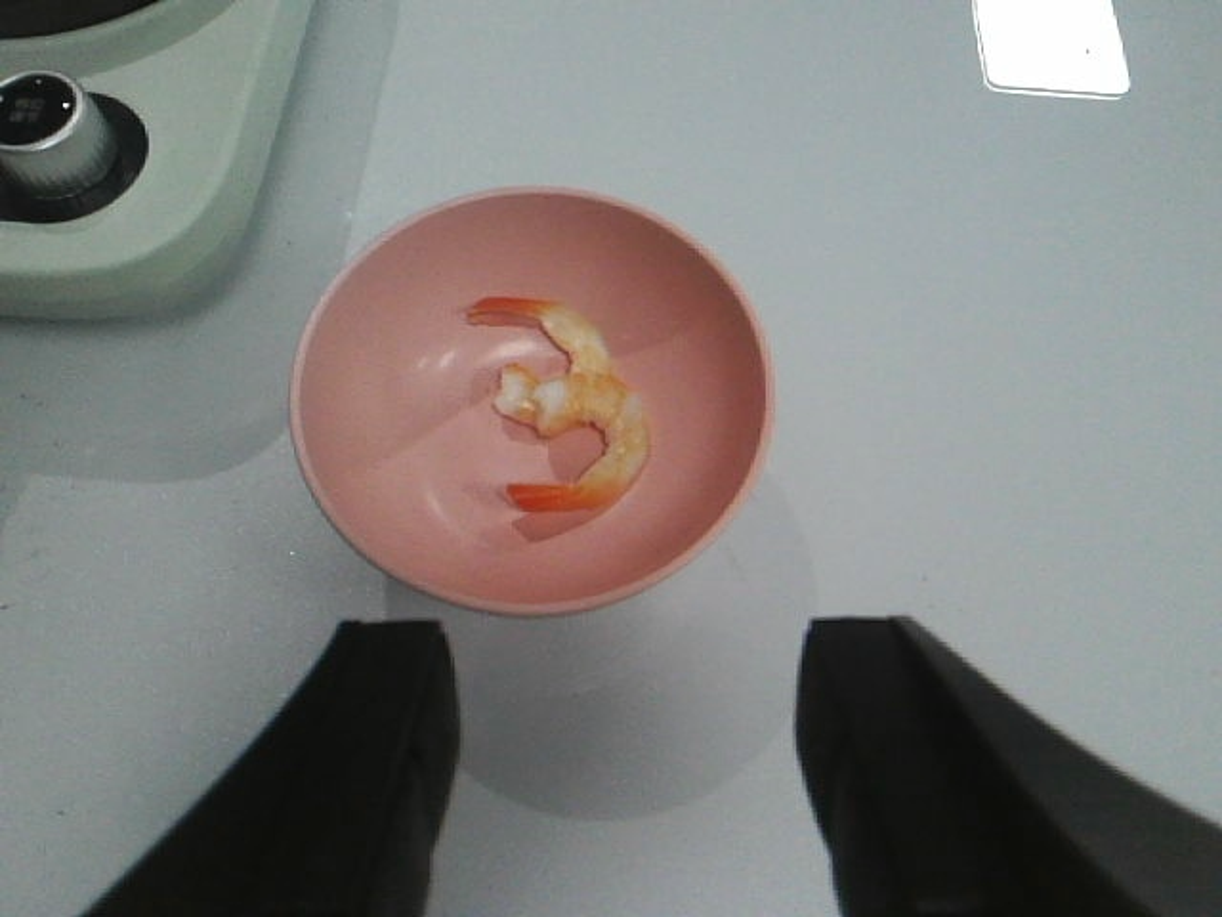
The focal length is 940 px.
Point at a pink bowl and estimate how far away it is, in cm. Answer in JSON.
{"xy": [409, 457], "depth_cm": 30.6}
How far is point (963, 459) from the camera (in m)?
0.330
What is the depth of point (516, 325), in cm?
32.6
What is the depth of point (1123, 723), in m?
0.293
